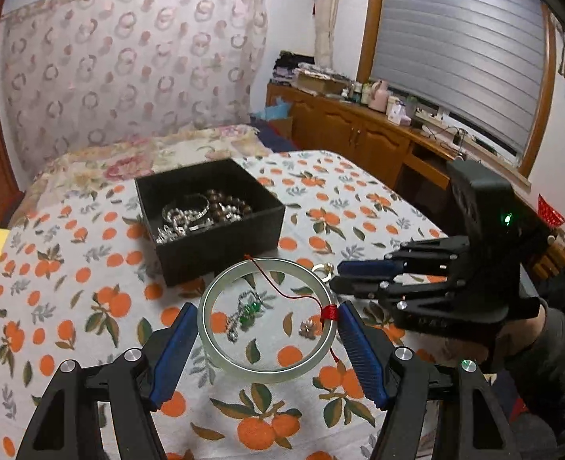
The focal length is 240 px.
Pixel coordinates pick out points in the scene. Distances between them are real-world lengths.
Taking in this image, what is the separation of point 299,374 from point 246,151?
1.187 m

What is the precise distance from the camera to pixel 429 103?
1.384 meters

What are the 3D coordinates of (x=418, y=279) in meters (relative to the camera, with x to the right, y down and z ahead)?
(0.173, 0.059, 0.271)

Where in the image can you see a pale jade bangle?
(269, 368)

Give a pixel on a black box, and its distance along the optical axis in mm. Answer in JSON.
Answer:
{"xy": [221, 246], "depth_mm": 218}

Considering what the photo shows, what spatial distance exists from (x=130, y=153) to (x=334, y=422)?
1.359 metres

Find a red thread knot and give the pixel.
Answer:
(329, 312)

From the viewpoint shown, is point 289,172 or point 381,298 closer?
point 381,298

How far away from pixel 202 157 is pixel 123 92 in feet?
3.838

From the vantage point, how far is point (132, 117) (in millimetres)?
1562

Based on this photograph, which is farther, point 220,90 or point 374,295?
point 220,90

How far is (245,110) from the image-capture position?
2.094 meters

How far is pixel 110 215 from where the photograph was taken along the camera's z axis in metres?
0.272

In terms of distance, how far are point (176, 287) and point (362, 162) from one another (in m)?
1.533

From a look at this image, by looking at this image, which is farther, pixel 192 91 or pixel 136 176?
pixel 192 91

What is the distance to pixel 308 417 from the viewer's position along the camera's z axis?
0.140 metres

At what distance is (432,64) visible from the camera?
1.203m

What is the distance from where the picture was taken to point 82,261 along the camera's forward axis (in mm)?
206

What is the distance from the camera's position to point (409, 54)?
4.321 feet

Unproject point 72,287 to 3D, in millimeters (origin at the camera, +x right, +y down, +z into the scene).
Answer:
(-218, 57, 178)
